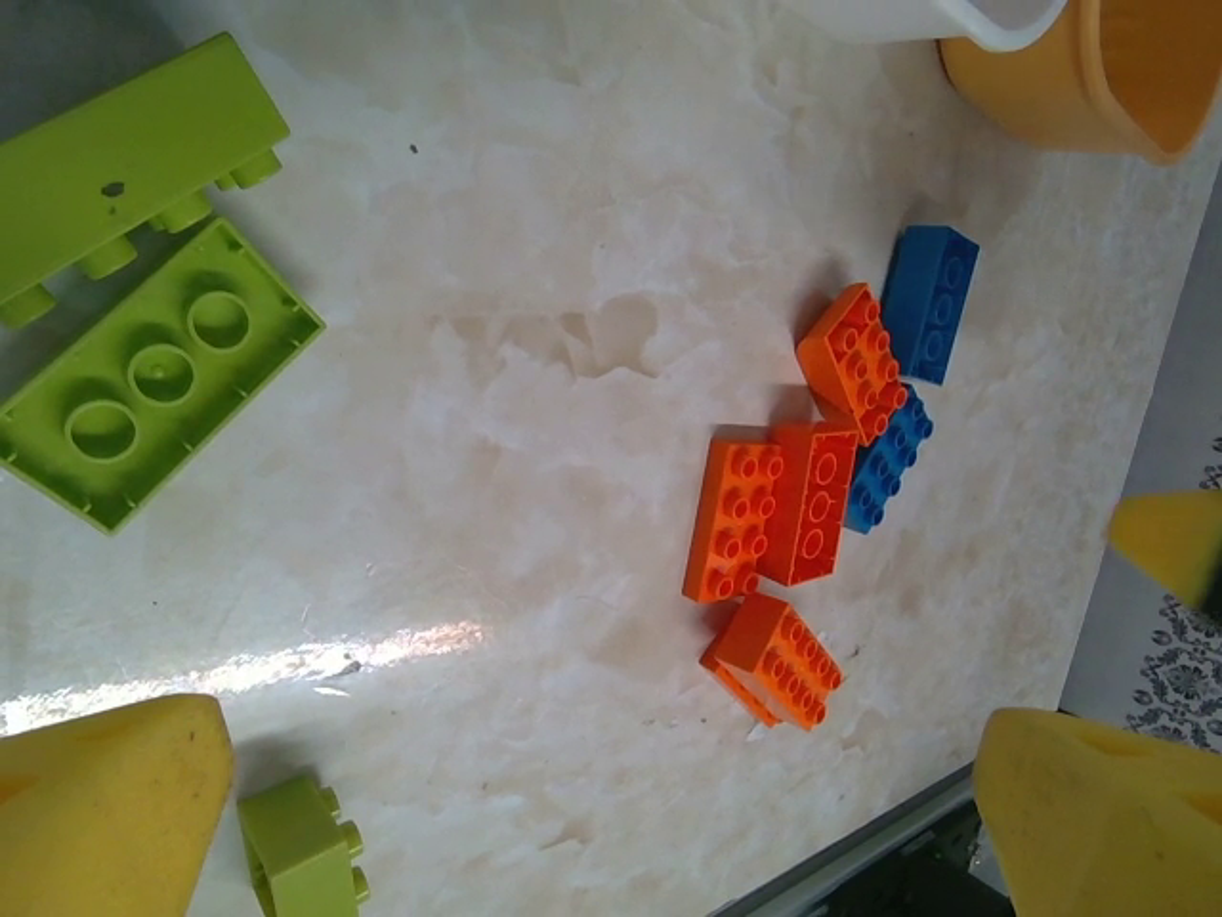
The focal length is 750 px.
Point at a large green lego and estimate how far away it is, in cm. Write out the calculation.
Position in the image: (128, 402)
Edge pixels: (38, 487), (272, 269)
Apparent size = sqrt((272 - 38)**2 + (487 - 269)**2) = 320 px
Physical size ~ 6.3 cm
Depth = focal length * physical size / apparent size = 750 * 6.3 / 320 = 14.8 cm
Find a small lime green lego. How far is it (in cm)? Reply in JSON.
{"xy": [298, 854], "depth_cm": 18.5}
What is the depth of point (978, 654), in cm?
51.4
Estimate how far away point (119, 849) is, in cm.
7.4
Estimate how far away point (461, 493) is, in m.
0.222
